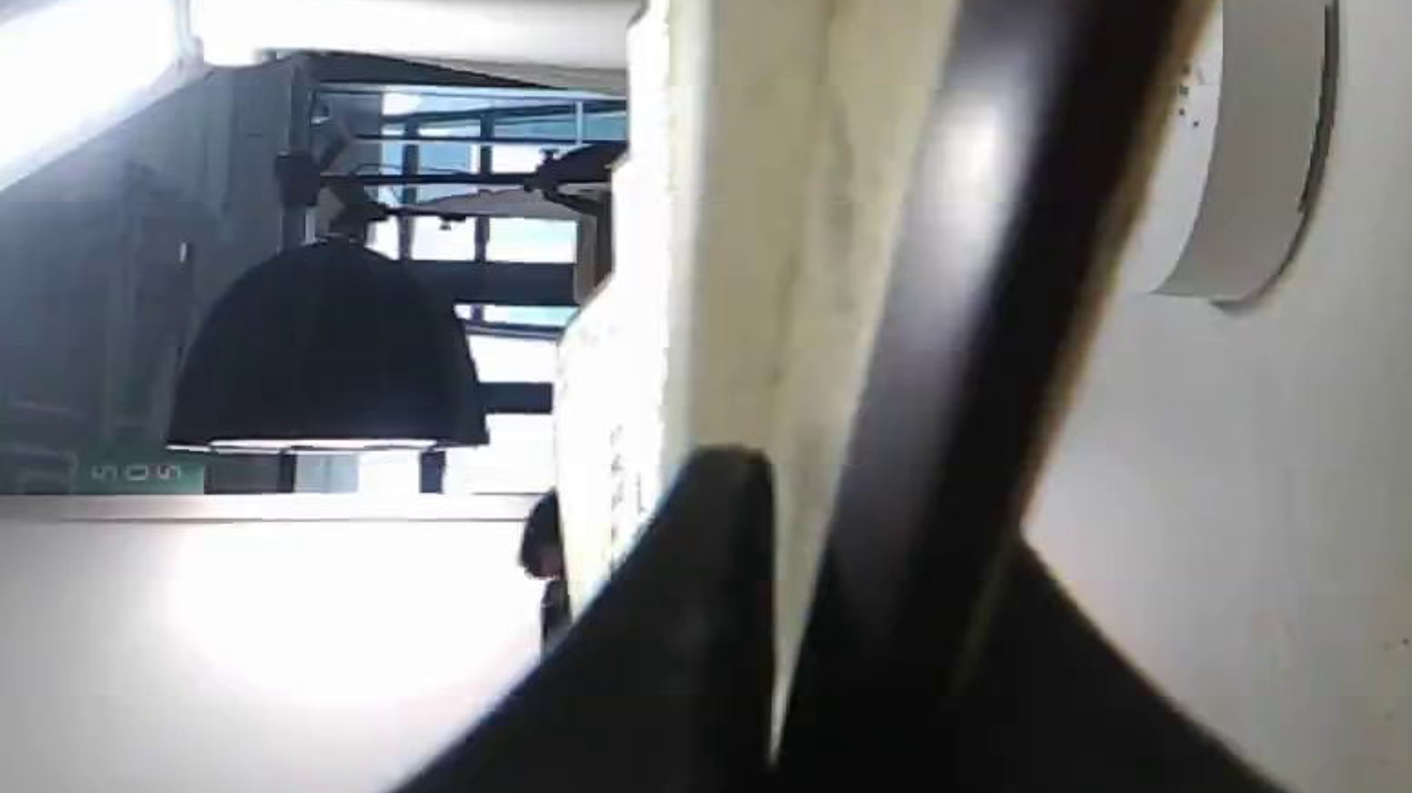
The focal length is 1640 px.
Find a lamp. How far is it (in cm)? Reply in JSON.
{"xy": [326, 368], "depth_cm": 412.7}
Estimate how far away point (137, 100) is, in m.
0.462
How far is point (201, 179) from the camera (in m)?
5.884
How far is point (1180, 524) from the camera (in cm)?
57.7
